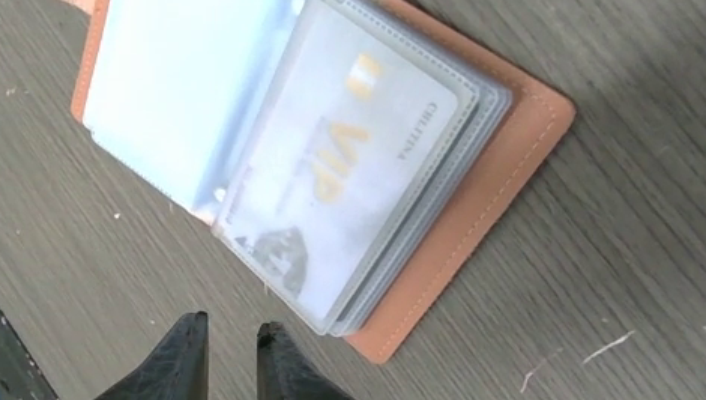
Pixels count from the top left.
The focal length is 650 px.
the camera and the card holder located at x=320, y=127 less than 91 mm apart?
=> No.
What's the depth to point x=69, y=122 (millimeters)?
=> I'd estimate 264 mm.
Which is the closer of the two, point x=90, y=296 or point x=681, y=322?
=> Point x=681, y=322 is the nearer one.
